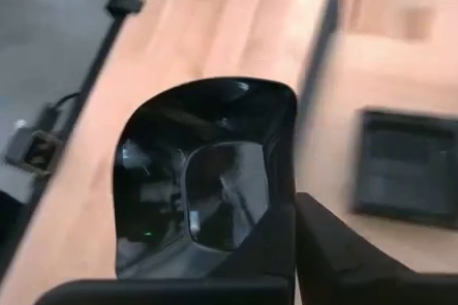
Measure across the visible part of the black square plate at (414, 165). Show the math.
True span ≈ 6.2 cm
Edges: (410, 221), (421, 116)
Span in pixels = √((421 - 410)² + (221 - 116)²) = 106 px
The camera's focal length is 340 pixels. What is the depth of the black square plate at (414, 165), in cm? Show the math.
Distance from the camera = focal length · true span / span in pixels = 340 · 6.2 / 106 = 19.9 cm
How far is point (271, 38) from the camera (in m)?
0.445
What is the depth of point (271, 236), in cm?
7.4
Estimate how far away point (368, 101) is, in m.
0.218
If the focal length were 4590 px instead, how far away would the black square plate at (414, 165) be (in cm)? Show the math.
Distance from the camera = focal length · true span / span in pixels = 4590 · 6.2 / 106 = 268.5 cm
